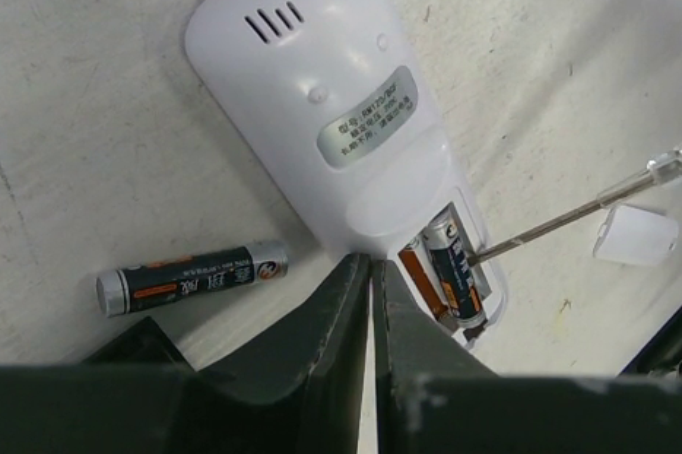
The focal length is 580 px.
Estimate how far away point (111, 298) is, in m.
0.12
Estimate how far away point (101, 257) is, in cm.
12.2
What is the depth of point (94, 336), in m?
0.13
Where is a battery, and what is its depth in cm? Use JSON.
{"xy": [127, 291], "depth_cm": 12.0}
